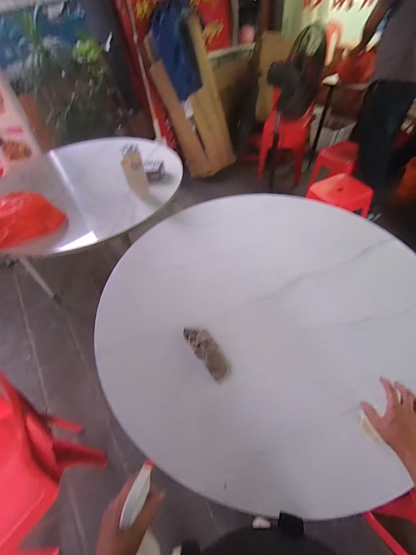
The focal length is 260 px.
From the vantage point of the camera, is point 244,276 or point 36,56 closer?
point 244,276

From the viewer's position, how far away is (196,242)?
3.454ft

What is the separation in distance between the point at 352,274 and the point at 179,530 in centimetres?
116.2

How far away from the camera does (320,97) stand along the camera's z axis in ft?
7.370

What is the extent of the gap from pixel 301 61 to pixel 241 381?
168.2cm

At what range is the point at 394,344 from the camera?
78.5cm

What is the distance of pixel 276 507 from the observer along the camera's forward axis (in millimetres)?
551

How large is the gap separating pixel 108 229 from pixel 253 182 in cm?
147.3

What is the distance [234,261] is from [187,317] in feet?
0.936

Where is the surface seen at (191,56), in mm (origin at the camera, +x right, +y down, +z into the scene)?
(-132, -1805, 2133)

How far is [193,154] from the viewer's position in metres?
2.489

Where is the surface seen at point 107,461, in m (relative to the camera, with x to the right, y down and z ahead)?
(-0.457, 0.840, 1.189)

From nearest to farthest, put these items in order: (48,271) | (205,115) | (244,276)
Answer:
(244,276) < (48,271) < (205,115)

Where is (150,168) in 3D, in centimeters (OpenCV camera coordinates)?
(-31.1, -59.2, 141.9)

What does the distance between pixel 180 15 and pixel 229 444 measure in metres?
2.695

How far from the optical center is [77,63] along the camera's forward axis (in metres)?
2.134

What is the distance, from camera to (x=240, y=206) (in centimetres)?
106.5

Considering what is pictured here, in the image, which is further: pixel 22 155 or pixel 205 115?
pixel 205 115

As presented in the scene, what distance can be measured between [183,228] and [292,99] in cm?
132.6

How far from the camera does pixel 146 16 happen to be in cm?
206.8

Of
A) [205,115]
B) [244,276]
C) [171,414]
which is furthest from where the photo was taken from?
[205,115]

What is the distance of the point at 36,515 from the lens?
2.753ft
